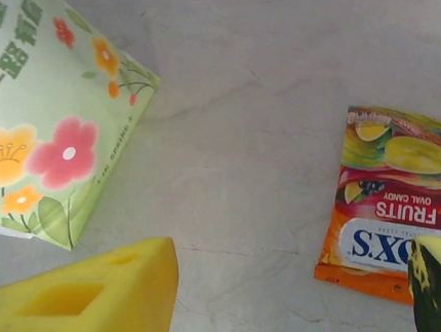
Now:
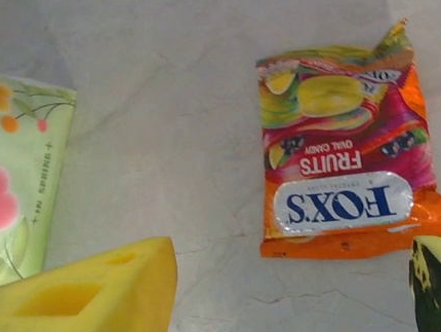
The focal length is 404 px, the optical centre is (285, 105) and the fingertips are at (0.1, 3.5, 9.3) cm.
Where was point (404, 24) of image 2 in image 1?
out of view
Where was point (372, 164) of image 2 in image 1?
out of view
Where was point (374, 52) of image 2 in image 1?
out of view
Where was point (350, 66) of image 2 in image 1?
[434, 136]
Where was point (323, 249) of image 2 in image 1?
[375, 286]
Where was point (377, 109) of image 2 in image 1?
out of view
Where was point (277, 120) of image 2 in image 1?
[359, 162]
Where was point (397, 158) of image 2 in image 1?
out of view
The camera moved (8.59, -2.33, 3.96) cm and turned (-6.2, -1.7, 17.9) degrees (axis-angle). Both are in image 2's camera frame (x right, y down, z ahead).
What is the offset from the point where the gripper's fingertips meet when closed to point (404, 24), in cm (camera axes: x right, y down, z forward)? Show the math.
In image 1: out of view, so can't triangulate
Depth ~ 28.1 cm
Right of the camera = (x - centre x) * depth / focal length = (404 - 285) * 28.1 / 404 = 8.3 cm
Down from the camera = (y - centre y) * depth / focal length = (24 - 105) * 28.1 / 404 = -5.6 cm
From the fingertips = (right, down, depth) - fingertips = (8.3, -5.6, 28.1) - (0.1, 3.5, 9.3) = (8.2, -9.1, 18.8) cm
Would the fingertips close on that exact spot? no
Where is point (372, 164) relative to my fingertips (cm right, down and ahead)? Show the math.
In image 1: out of view, so can't triangulate
Depth ~ 25.2 cm
Right of the camera = (x - centre x) * depth / focal length = (372 - 285) * 25.2 / 404 = 5.4 cm
Down from the camera = (y - centre y) * depth / focal length = (164 - 105) * 25.2 / 404 = 3.7 cm
From the fingertips = (right, down, depth) - fingertips = (5.4, 3.7, 25.2) - (0.1, 3.5, 9.3) = (5.3, 0.2, 15.9) cm
Would the fingertips close on that exact spot? no
